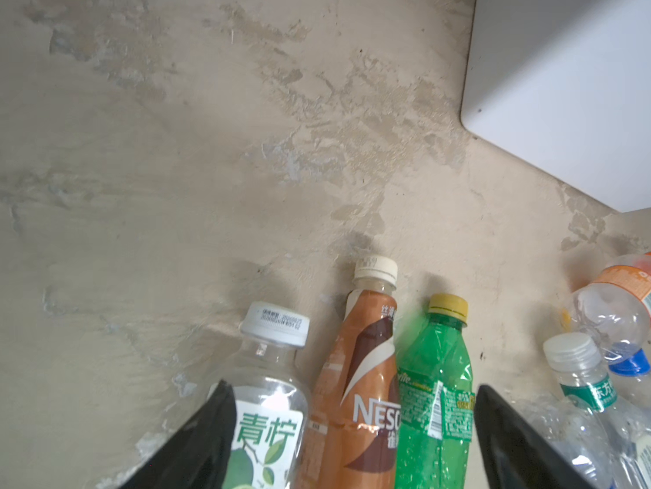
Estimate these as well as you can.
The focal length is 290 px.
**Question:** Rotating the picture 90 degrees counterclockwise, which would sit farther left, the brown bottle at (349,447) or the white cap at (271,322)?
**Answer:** the white cap

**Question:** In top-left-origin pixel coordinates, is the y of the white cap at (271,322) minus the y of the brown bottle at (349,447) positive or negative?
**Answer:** negative

